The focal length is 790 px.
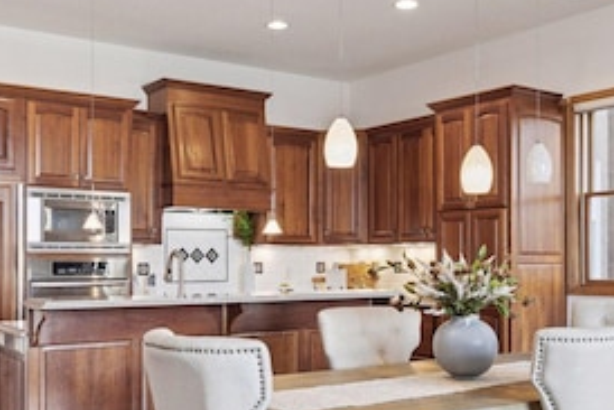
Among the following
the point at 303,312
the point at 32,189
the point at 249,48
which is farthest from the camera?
the point at 249,48

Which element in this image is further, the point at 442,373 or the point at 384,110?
the point at 384,110

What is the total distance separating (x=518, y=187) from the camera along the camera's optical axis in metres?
5.60

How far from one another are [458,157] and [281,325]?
224 cm

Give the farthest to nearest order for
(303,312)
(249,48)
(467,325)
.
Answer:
(249,48) → (303,312) → (467,325)

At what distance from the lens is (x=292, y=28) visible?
6.09m

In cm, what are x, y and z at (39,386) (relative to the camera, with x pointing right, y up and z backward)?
(-126, -85, -359)

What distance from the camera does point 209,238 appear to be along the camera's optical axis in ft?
22.4

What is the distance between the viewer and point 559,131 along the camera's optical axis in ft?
19.4

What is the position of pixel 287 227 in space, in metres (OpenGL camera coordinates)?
(-0.18, -0.21, -7.13)

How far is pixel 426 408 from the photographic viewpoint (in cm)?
252

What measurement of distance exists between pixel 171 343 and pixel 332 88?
5854mm

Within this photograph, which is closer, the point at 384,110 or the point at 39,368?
the point at 39,368

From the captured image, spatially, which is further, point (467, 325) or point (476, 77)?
point (476, 77)

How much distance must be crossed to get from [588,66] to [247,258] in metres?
3.19

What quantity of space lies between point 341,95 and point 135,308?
14.6 feet

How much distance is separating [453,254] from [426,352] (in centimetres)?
81

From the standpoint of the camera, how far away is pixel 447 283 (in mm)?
3134

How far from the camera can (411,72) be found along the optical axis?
7.26 metres

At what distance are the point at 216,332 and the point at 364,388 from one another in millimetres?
1489

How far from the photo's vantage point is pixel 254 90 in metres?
6.93

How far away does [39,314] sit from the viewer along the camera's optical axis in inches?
141

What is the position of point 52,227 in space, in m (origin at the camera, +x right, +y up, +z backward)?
(-1.80, -0.16, -5.51)
